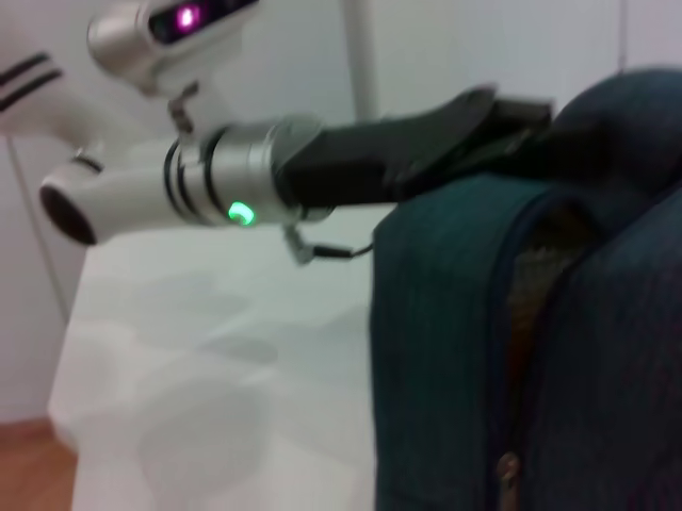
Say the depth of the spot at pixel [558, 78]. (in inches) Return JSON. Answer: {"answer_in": 28.9}
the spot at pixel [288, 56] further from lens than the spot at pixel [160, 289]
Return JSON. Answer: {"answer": true}
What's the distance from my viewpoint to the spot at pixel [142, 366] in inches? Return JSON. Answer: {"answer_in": 18.4}
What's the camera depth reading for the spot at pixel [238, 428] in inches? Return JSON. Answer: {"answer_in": 15.4}
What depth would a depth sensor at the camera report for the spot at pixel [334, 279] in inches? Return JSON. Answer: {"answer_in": 21.9}
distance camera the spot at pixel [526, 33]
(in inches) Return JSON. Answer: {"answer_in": 30.0}
